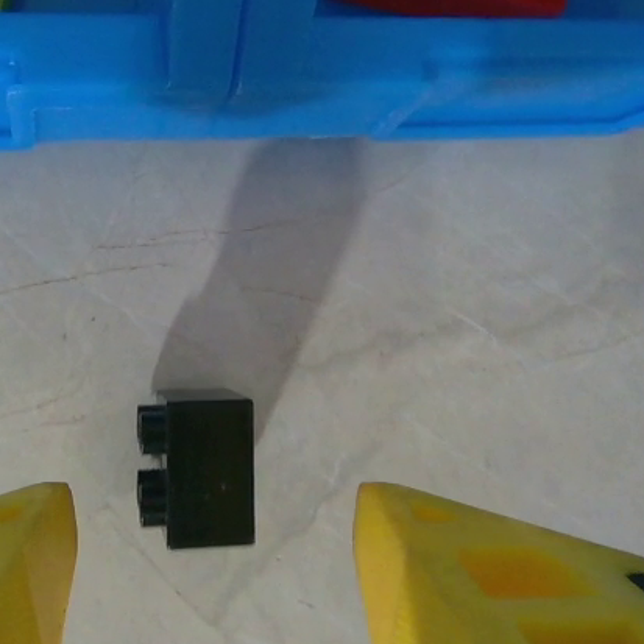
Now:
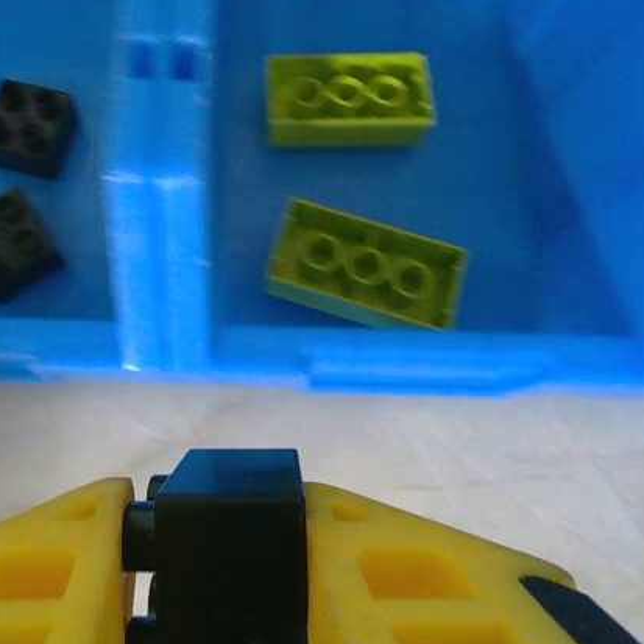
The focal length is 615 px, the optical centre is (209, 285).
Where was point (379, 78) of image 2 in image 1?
out of view
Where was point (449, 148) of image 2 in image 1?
out of view
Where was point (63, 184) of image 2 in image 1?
out of view
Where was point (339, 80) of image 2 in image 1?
out of view
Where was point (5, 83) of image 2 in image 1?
out of view
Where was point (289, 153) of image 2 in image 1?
out of view
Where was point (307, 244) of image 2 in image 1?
out of view
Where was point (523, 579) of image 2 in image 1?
on the gripper
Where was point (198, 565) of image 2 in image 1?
moved
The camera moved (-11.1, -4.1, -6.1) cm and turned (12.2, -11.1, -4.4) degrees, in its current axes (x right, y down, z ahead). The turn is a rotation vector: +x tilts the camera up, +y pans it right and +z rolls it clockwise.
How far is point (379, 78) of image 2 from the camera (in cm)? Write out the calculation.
Same point in image 1: out of view, so can't triangulate
Depth by eye ~ 24.7 cm
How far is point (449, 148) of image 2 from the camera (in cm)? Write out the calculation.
Same point in image 1: out of view, so can't triangulate
Depth by eye ~ 26.2 cm
